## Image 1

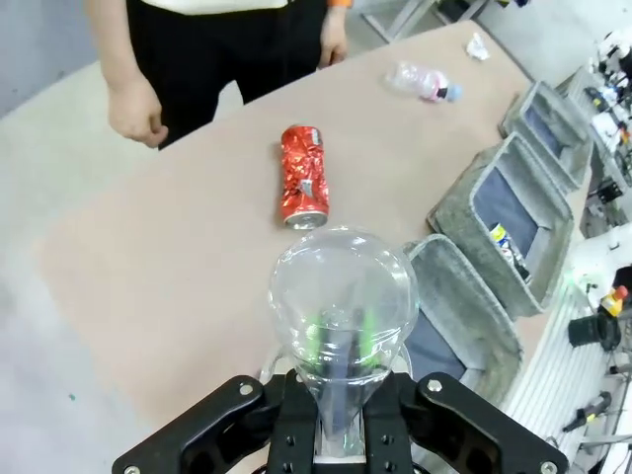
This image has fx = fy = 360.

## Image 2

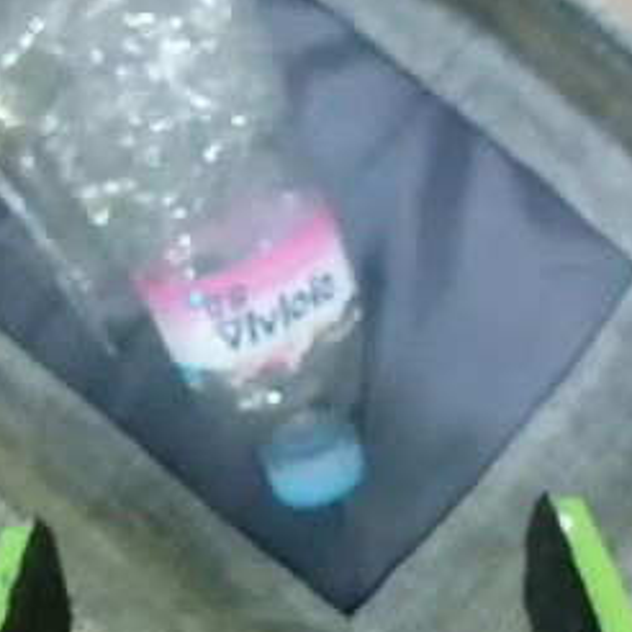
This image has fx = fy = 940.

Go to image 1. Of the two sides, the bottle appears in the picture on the right.
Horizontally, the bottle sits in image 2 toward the left.
